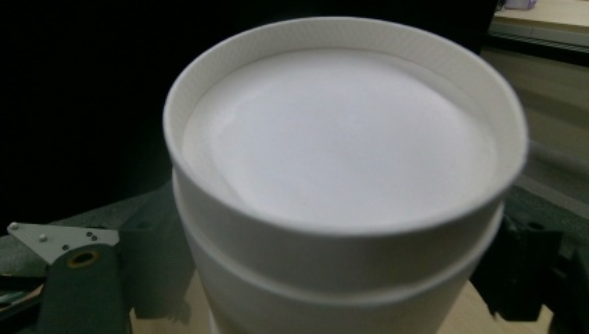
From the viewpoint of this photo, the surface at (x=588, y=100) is 120.5 centimetres away.
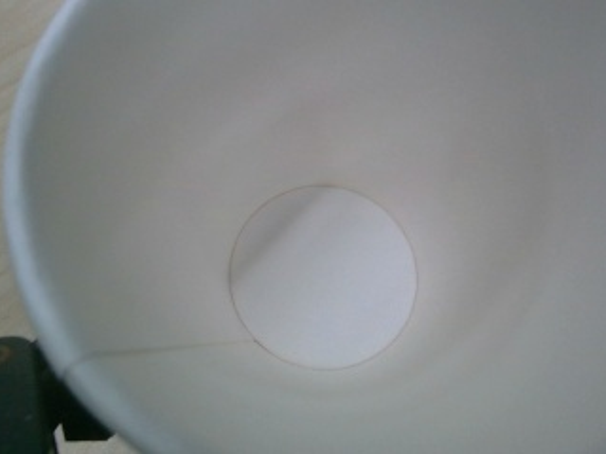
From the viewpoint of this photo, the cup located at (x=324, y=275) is 12.5 centimetres away.
